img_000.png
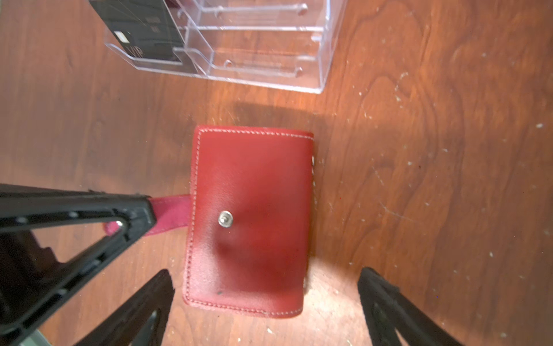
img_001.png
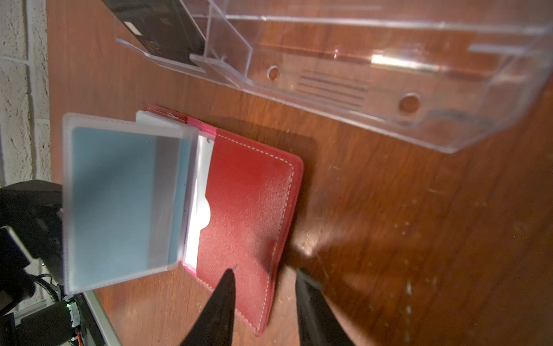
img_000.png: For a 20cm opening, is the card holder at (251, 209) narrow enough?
yes
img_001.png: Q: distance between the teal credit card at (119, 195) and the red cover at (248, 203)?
7.0cm
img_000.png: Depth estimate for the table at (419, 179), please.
11.1cm
